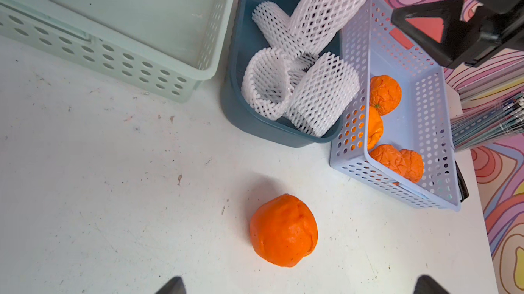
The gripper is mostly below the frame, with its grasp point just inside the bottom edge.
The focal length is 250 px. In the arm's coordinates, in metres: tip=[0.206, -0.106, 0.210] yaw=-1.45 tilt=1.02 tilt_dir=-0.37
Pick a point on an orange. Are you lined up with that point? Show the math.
Orange: at (284, 234)
Going straight down, the gripper lands at: (172, 270)
Error right in the picture ~ 0.087 m
Error up in the picture ~ 0.031 m
Picture right, in the arm's axes = (cos(yaw), sin(yaw)) = (cos(-1.45), sin(-1.45)) = (0.121, -0.993)
Picture up, in the arm's axes = (-sin(yaw), cos(yaw)) = (0.993, 0.121)
Move = error right * picture right + error up * picture up = 0.087 * (0.121, -0.993) + 0.031 * (0.993, 0.121) = (0.041, -0.083) m
Target = tip + move = (0.206, -0.106) + (0.041, -0.083) = (0.247, -0.189) m
Distance to move = sqrt(0.041**2 + (-0.083)**2) = 0.093 m
Lined up (within 0.02 m)? 0.093 >= 0.02, so no
